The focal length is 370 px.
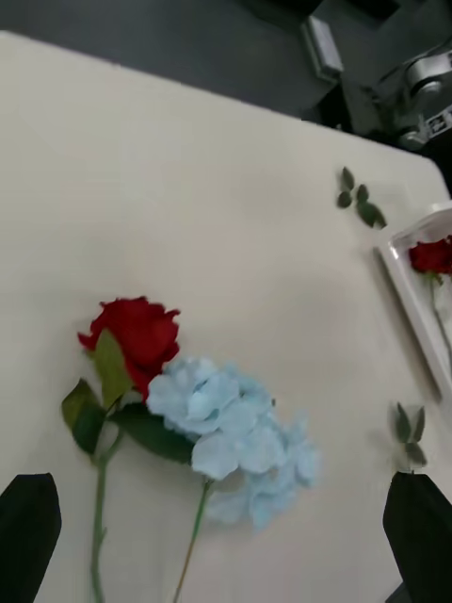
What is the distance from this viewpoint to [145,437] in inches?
10.99

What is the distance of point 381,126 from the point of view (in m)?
2.239

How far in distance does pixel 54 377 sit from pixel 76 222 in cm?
15.6

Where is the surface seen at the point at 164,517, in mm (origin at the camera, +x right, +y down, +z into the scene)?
(-55, 200, 338)

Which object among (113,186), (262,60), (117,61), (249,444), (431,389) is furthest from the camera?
(262,60)

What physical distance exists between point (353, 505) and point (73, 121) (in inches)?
22.74

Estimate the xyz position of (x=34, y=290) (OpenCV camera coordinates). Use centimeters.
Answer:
(-17.2, -1.0, 33.3)

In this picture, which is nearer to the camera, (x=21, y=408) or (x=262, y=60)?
(x=21, y=408)

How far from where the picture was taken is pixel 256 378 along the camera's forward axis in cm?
44.4

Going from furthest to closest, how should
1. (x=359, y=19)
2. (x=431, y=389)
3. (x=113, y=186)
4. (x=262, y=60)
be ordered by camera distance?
(x=359, y=19) → (x=262, y=60) → (x=431, y=389) → (x=113, y=186)

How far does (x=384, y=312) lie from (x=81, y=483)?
54.1 centimetres

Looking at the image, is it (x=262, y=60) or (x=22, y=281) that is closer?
(x=22, y=281)

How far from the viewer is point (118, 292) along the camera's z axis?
0.377 meters

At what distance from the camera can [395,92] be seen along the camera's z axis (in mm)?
2076

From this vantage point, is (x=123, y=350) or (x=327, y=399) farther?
(x=327, y=399)

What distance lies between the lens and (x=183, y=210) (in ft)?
1.498

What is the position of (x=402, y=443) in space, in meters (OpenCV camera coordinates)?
(0.277, 0.220, 0.568)

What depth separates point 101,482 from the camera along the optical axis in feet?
1.039

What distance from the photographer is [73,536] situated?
0.968 feet

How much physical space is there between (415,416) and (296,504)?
30.1 cm

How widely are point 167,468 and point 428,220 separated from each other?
0.585 meters

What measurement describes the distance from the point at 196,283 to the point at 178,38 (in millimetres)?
1836

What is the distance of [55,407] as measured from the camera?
12.40 inches
